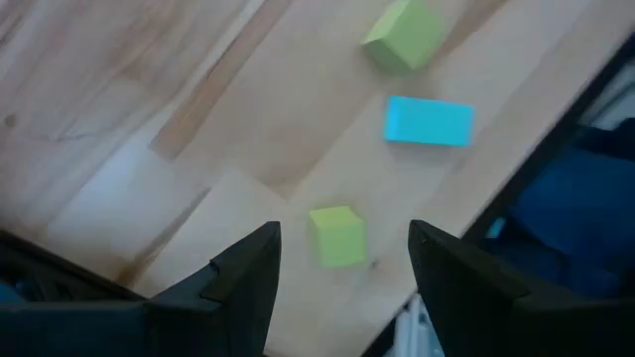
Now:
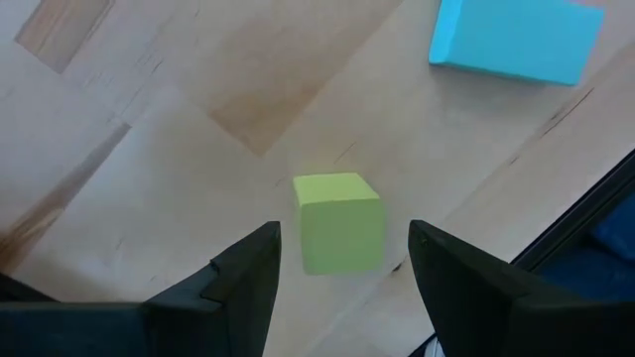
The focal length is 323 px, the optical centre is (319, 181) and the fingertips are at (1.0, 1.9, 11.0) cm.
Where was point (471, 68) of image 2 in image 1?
[409, 142]
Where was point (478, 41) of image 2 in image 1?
[411, 129]
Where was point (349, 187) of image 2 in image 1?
[344, 215]
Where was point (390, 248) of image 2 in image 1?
[369, 251]
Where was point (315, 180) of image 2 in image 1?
[323, 212]
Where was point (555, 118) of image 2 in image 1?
[457, 165]
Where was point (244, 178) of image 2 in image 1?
[278, 215]
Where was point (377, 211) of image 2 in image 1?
[362, 229]
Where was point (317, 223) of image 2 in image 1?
[325, 239]
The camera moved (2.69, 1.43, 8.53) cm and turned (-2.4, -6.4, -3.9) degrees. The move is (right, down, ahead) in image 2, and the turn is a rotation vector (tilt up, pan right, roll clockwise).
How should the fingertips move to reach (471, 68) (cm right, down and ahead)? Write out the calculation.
Match in image 1: (409, 142)
Lens distortion: small
With the camera's turn undone = (409, 142) rotated by (2.4, 6.4, 3.9) degrees = (453, 134)
Shift in y = 134 − 68 = 66 px
Pixels from centre = 134 − 181 = -47 px
Depth = (focal length × move down − pixels from centre × move ahead) / shift = (323 × 1.43 − (-47) × 8.53) / 66 = (461.89 − (-400.91)) / 66 = 862.8 / 66 = 13.1 cm
Right of the camera = (x − centre x) × depth / focal length = (471 − 319) × 13.1 / 323 = 6.2 cm
Down from the camera = (y − centre y) × depth / focal length = (68 − 181) × 13.1 / 323 = -4.6 cm
Offset = (right, down, depth) − fingertips = (6.2, -4.6, 13.1) − (1.0, 1.9, 11.0) = (5.2, -6.5, 2.1) cm
Between the fingers? no
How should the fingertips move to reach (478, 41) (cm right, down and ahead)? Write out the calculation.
Match in image 1: (411, 129)
Lens distortion: small
With the camera's turn undone = (411, 129) rotated by (2.4, 6.4, 3.9) degrees = (456, 121)
Shift in y = 121 − 41 = 80 px
Pixels from centre = 121 − 181 = -60 px
Depth = (focal length × move down − pixels from centre × move ahead) / shift = (323 × 1.43 − (-60) × 8.53) / 80 = (461.89 − (-511.8)) / 80 = 973.69 / 80 = 12.2 cm
Right of the camera = (x − centre x) × depth / focal length = (478 − 319) × 12.2 / 323 = 6.0 cm
Down from the camera = (y − centre y) × depth / focal length = (41 − 181) × 12.2 / 323 = -5.3 cm
Offset = (right, down, depth) − fingertips = (6.0, -5.3, 12.2) − (1.0, 1.9, 11.0) = (5.0, -7.2, 1.2) cm
Between the fingers? no
